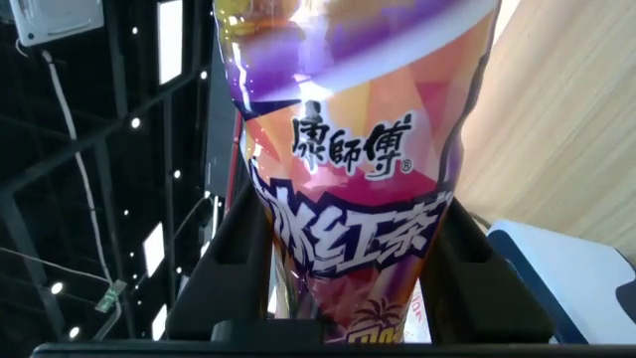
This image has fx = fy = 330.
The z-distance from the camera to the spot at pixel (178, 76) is 12.4 feet.
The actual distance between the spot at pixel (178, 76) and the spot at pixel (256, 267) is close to 13.8 feet.
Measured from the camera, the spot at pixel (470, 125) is 1.4 feet away.
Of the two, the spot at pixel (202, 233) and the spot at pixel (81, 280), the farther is the spot at pixel (202, 233).
